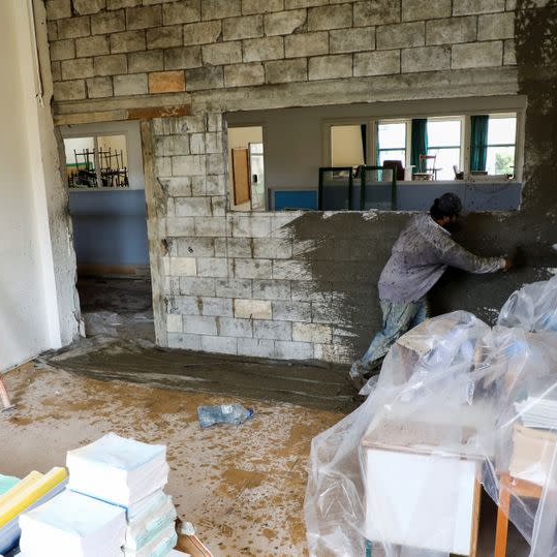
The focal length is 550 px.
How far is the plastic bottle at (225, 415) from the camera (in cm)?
352.0
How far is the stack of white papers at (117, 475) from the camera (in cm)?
125.3
